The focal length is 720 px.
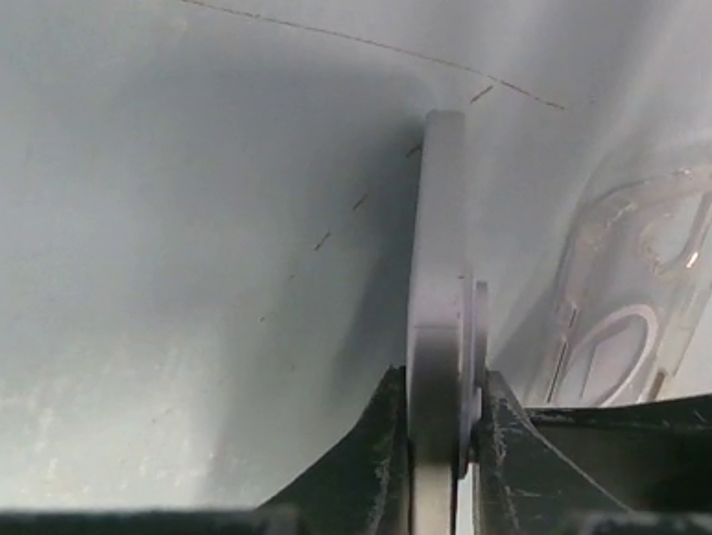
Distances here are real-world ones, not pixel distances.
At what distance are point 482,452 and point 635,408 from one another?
117mm

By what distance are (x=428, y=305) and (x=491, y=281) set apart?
0.288 feet

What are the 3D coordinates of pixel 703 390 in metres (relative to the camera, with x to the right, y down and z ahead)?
(0.157, 0.055, 0.306)

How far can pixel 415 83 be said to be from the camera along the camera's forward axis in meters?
0.14

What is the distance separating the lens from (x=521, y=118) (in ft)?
0.53

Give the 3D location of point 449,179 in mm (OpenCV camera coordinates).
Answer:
(16, -15, 122)

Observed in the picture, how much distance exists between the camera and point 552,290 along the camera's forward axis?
20.2cm

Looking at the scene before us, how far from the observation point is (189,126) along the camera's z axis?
12.2 cm

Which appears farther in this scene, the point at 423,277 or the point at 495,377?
the point at 495,377

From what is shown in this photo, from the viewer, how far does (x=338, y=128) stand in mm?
137

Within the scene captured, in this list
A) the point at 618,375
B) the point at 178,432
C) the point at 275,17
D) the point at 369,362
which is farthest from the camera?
the point at 618,375

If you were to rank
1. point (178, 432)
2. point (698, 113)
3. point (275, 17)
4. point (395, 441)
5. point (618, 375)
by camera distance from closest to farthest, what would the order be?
point (395, 441) → point (275, 17) → point (178, 432) → point (698, 113) → point (618, 375)

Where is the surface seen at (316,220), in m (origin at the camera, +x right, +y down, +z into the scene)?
(-0.008, -0.009, 0.146)

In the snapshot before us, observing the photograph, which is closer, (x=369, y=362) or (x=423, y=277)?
(x=423, y=277)

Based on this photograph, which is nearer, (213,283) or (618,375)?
(213,283)

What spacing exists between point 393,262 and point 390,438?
0.221ft

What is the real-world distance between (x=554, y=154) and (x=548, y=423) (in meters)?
0.08

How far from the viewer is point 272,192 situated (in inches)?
5.38

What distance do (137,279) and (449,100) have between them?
0.07m

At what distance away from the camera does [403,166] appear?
0.15 m

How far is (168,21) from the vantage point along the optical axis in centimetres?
11.2

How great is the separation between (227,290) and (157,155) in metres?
0.03

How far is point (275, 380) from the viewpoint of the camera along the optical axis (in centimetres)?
16.1
